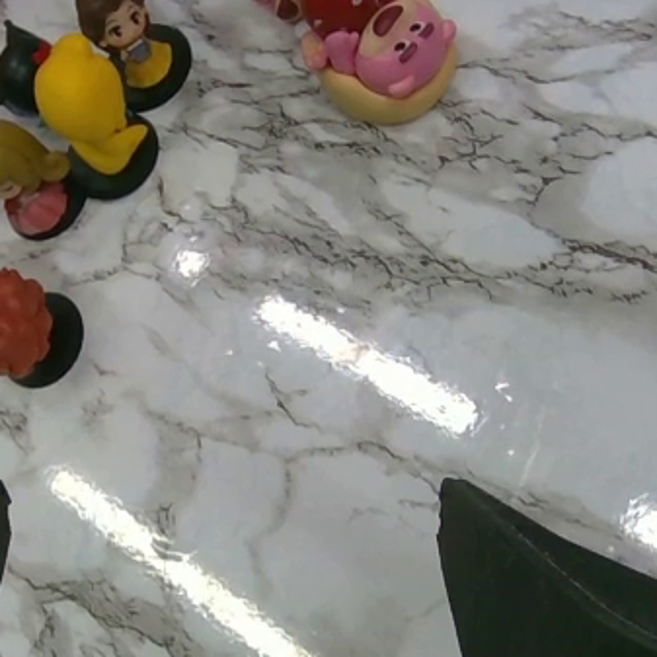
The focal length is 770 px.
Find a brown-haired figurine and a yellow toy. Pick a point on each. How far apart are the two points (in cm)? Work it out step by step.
Brown-haired figurine: at (22, 330), depth ≈ 31.4 cm
Yellow toy: at (78, 90), depth ≈ 31.5 cm
Difference across the image ≈ 10.2 cm
Depth difference = 31.5 - 31.4 = 0.1 cm
Total distance = √(difference across the image² + depth difference²) = √(10.2² + 0.1²) = 10.2 cm
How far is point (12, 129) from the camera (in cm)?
33.4
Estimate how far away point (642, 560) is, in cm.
25.9
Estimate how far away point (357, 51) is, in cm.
30.0
